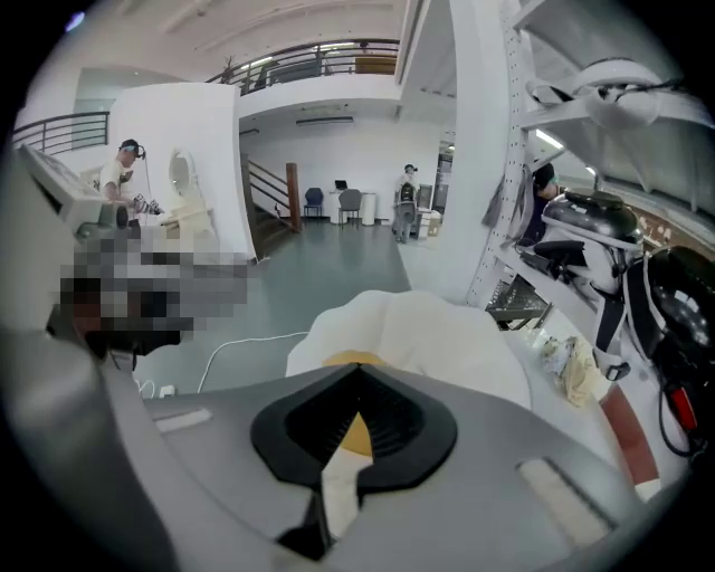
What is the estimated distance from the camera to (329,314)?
0.792 meters

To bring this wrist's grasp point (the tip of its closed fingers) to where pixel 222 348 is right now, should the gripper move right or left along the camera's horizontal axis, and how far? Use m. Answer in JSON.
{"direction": "left", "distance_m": 0.882}

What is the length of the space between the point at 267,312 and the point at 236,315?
10.22 inches

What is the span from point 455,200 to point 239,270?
2100 millimetres

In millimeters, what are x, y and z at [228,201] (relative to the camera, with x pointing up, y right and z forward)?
(830, -1382, 1383)

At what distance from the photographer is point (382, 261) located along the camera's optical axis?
2055 millimetres

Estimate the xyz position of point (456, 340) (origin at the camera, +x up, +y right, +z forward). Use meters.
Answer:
(-0.177, 0.285, 0.461)

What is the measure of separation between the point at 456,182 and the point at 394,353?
724 mm

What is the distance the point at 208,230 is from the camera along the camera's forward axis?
4.778 ft

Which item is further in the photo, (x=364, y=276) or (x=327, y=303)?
(x=364, y=276)

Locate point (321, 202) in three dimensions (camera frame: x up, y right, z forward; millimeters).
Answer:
(1777, -922, 3535)

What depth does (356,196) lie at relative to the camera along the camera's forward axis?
2809mm

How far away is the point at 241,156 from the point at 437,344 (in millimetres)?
2192

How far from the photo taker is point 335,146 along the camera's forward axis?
290.1 cm

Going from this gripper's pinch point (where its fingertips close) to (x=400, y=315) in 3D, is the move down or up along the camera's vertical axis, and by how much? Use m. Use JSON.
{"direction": "down", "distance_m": 0.082}

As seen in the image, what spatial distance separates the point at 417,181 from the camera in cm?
320.3

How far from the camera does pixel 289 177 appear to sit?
7.902ft

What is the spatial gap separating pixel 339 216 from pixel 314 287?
2.404 meters

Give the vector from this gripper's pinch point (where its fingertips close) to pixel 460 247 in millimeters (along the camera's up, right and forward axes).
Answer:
(182, 374, 467)

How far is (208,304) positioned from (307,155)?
11.079ft

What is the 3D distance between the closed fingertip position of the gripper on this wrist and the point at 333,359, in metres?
0.621

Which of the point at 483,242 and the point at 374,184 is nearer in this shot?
the point at 483,242

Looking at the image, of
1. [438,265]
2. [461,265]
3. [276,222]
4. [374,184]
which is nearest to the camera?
[461,265]

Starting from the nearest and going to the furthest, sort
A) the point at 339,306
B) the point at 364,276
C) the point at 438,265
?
1. the point at 438,265
2. the point at 339,306
3. the point at 364,276

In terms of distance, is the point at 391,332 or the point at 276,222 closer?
the point at 391,332

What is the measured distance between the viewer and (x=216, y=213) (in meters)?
1.445

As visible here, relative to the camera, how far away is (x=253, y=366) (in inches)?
31.35
